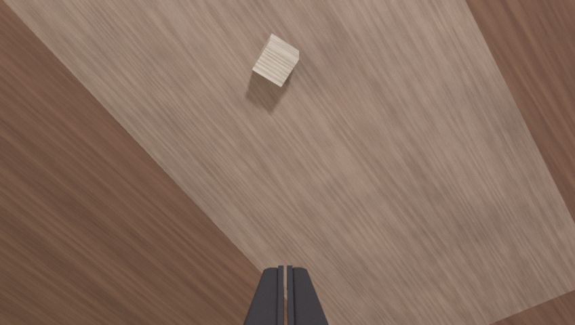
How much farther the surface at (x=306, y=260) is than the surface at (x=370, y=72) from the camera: nine centimetres.
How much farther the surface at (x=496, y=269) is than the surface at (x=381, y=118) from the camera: seven centimetres.
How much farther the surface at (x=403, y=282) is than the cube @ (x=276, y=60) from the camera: thirteen centimetres.
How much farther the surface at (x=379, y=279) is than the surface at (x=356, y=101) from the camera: nine centimetres.
